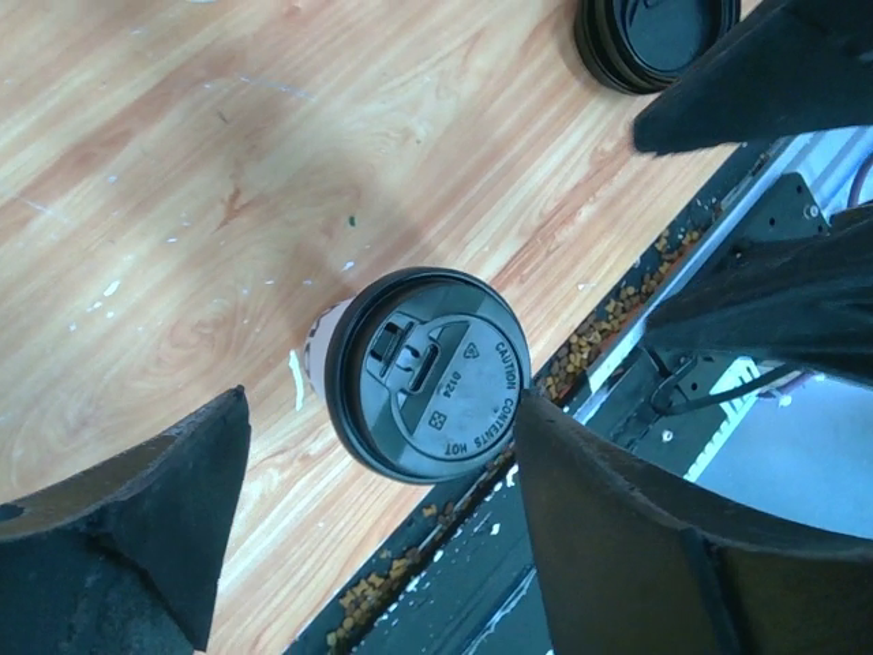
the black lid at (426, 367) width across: 8.6 cm
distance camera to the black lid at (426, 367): 23.0 cm
